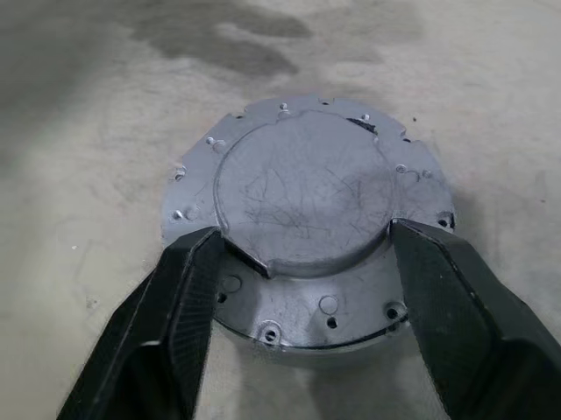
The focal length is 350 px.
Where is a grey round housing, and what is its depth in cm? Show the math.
Pixel: (302, 179)
Endpoints: (182, 161), (395, 266)
Size in pixels = √((395 - 182)² + (266 - 161)²) = 237 px
True size ≈ 8.1 cm
Depth = focal length · true size / size in pixels = 350 · 8.1 / 237 = 12.0 cm
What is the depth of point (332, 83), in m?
0.221
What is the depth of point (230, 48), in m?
0.250
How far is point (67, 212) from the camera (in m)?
0.181
